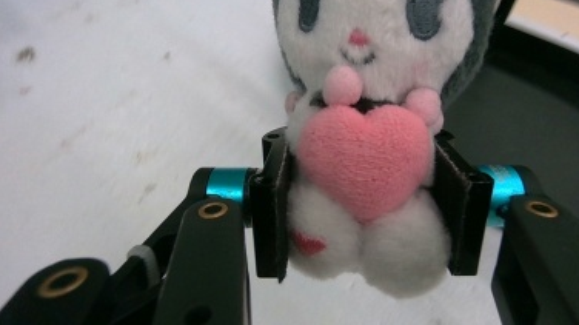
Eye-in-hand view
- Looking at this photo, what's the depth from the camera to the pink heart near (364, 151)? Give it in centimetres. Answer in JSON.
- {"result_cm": 7.5}
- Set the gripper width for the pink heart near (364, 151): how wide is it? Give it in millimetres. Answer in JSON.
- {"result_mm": 29}
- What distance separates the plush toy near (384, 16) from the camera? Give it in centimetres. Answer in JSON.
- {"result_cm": 7.7}
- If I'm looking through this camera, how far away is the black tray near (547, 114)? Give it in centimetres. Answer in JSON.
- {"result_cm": 26.7}
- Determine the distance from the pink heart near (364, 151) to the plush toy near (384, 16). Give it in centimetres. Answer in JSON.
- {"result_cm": 3.1}
